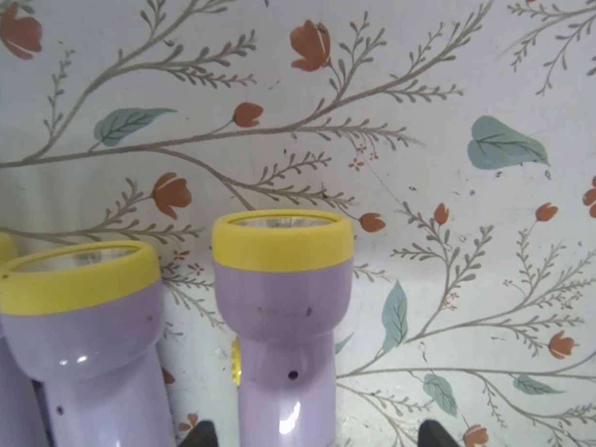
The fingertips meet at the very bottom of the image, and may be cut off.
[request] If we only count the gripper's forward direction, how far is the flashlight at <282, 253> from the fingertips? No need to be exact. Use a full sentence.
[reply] The approach-axis offset between the TCP and the flashlight at <282, 253> is 16 mm.
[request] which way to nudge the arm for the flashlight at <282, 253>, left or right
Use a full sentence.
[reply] Horizontally, the flashlight at <282, 253> is offset from the gripper to the left.
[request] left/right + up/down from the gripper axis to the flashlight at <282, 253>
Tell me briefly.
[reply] The gripper should go 11 mm left and 49 mm up.
